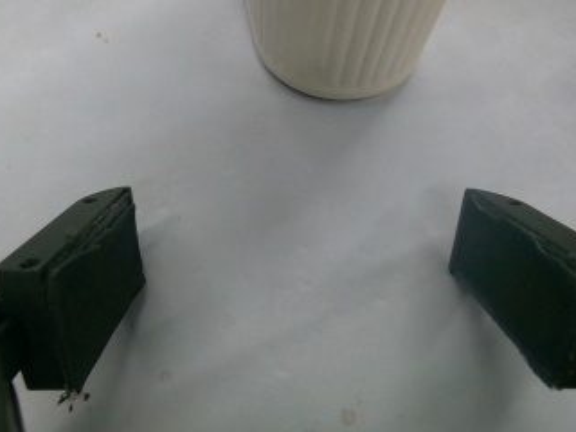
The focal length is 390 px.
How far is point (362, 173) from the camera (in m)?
0.115
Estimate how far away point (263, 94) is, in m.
0.126
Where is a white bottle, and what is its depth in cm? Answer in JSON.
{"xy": [339, 47], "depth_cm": 10.6}
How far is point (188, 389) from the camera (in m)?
0.092
